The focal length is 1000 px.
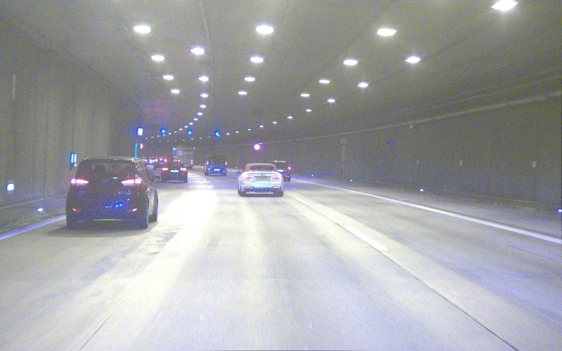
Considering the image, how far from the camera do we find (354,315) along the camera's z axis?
990 cm

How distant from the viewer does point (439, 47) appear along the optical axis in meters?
29.7

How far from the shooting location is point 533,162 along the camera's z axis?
3438 centimetres

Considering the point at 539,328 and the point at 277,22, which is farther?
the point at 277,22

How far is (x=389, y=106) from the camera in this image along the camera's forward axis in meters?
59.2

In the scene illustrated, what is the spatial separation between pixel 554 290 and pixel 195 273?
4662mm

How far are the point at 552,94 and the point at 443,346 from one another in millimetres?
24593

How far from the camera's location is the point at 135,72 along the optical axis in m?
43.7

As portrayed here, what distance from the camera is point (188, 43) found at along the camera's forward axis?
31741 mm

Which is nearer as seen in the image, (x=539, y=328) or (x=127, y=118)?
(x=539, y=328)

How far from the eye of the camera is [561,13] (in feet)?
73.9

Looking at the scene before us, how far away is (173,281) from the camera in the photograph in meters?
12.6

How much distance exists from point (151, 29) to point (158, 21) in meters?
0.38

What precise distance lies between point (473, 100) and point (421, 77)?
2575 mm

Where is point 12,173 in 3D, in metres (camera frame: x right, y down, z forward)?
(-7.04, 0.04, 26.42)

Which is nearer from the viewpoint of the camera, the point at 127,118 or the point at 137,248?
the point at 137,248

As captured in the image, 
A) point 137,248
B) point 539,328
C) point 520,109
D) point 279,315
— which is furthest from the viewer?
point 520,109

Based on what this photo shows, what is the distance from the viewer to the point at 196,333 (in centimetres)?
880

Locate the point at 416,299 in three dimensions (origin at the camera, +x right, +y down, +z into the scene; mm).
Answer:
(1518, 1398, 11067)

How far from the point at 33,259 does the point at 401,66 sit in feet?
76.4

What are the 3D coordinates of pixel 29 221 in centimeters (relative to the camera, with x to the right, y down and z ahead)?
(-600, 118, 2408)

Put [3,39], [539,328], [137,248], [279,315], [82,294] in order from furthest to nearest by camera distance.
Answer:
[3,39] → [137,248] → [82,294] → [279,315] → [539,328]

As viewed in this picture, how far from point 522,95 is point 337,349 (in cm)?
2968
